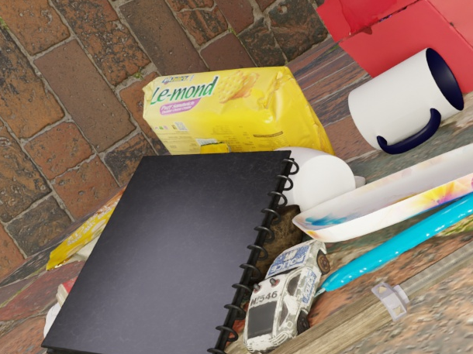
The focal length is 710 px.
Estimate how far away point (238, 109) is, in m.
0.833
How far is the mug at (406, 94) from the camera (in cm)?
79.3
